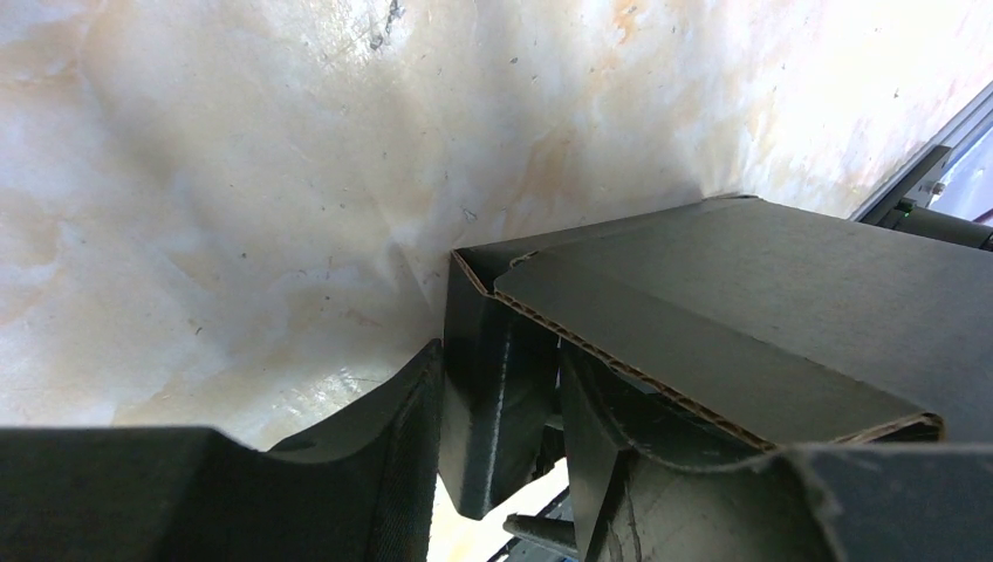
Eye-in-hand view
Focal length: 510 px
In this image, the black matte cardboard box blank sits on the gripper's right.
